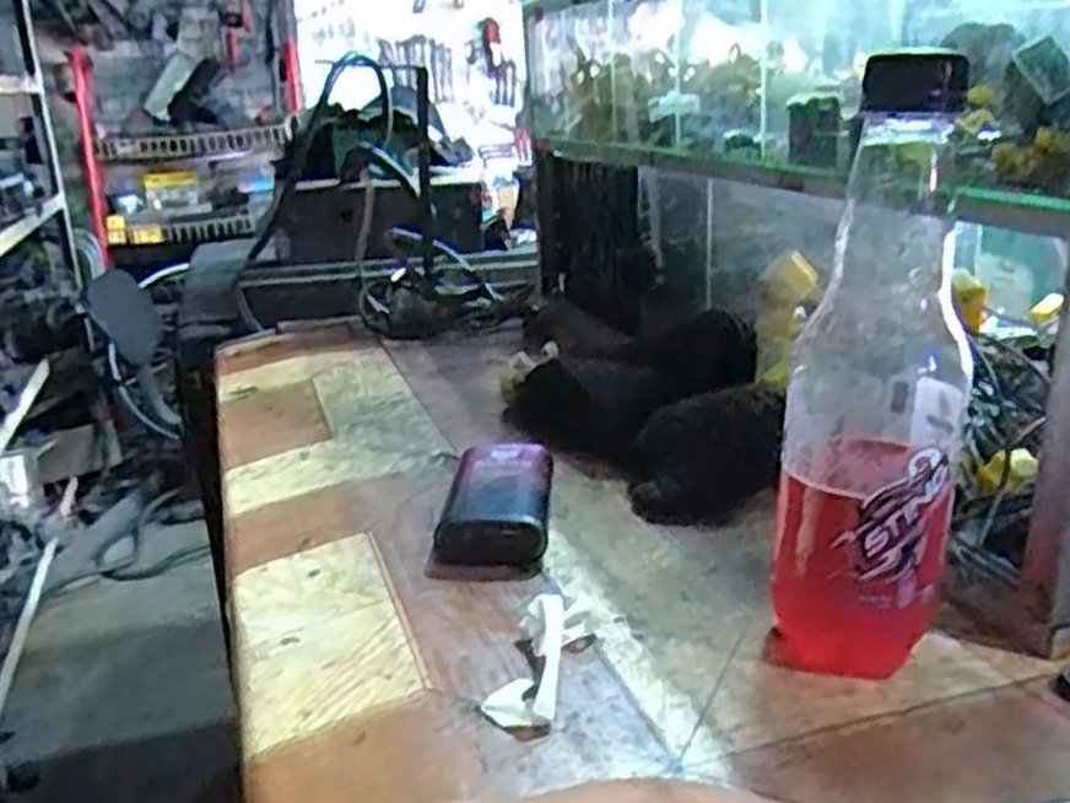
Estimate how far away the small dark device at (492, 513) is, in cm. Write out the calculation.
Edges: (494, 443), (494, 567)
Physical size ≈ 5.7 cm
Apparent size = 567 − 443 = 124 px
Focal length ≈ 950 px
Depth = focal length × physical size ÷ apparent size = 950 × 5.7 ÷ 124 = 43.7 cm
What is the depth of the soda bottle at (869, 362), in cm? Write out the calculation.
Edges: (932, 50), (841, 677)
Physical size ≈ 21.1 cm
Apparent size = √((932 − 841)² + (677 − 50)²) = 634 px
Depth = focal length × physical size ÷ apparent size = 950 × 21.1 ÷ 634 = 31.6 cm
